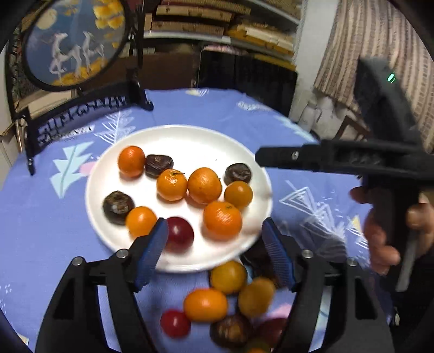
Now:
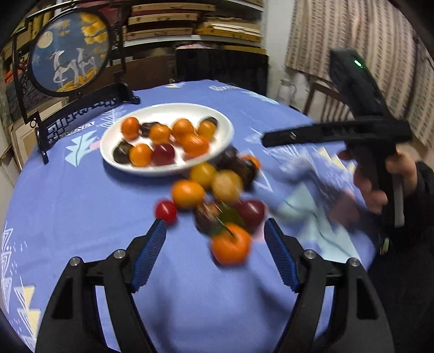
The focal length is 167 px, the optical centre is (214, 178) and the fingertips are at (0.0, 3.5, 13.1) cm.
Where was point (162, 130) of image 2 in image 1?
[175, 182]
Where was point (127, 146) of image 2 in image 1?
[124, 204]
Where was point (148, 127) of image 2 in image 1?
[156, 166]
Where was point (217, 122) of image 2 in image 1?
[250, 176]
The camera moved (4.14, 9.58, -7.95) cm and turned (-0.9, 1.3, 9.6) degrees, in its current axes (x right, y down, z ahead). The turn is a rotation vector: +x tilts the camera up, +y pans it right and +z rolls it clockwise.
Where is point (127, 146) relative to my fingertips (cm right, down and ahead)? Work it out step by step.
Match in image 1: (124, 204)
Lens distortion: too large to triangulate
Depth: about 24.4 cm
Right of the camera: about -14.3 cm
Down from the camera: about -5.3 cm
From the fingertips = (right, down, depth) - fingertips = (-14.3, -5.3, 24.4) - (0.0, 3.5, 13.1) = (-14.3, -8.8, 11.3) cm
Would closing now pinch that exact spot? no
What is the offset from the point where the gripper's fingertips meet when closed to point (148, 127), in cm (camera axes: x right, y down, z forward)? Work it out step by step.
Match in image 1: (156, 166)
Lens distortion: too large to triangulate
Depth: about 30.9 cm
Right of the camera: about -13.5 cm
Down from the camera: about -10.4 cm
From the fingertips = (right, down, depth) - fingertips = (-13.5, -10.4, 30.9) - (0.0, 3.5, 13.1) = (-13.5, -13.9, 17.8) cm
Would closing now pinch that exact spot? no
